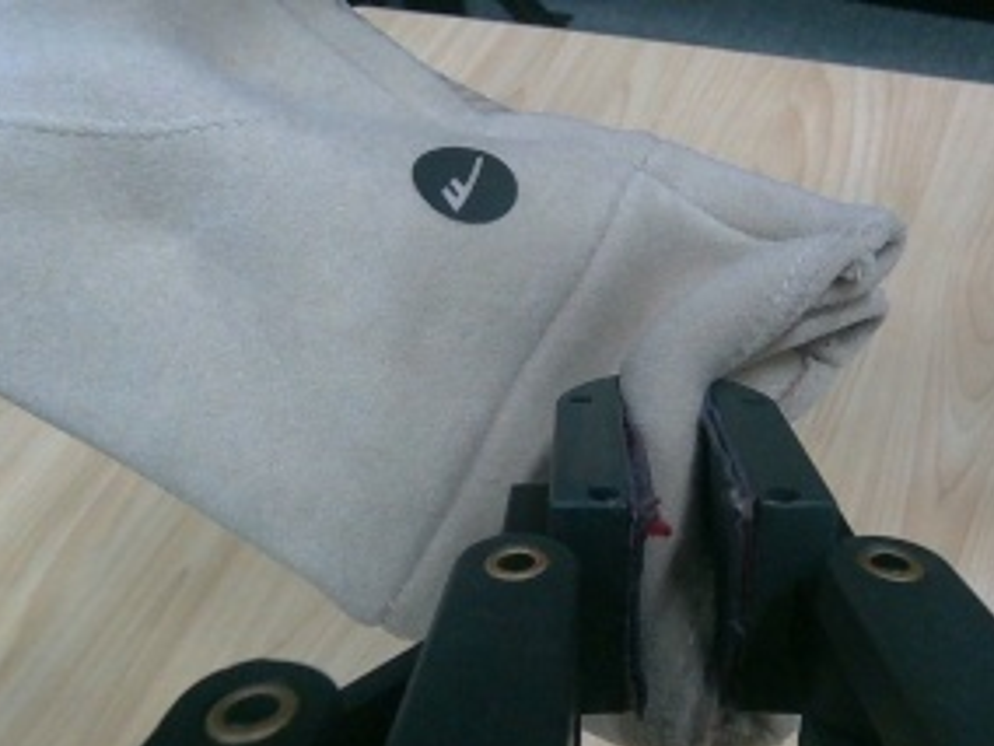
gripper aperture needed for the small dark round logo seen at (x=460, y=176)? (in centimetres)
1.7 centimetres
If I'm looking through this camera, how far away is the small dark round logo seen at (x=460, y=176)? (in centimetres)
12.6 centimetres
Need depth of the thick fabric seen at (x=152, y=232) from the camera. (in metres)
0.115 metres
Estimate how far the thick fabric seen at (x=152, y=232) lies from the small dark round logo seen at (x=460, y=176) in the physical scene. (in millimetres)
48 millimetres
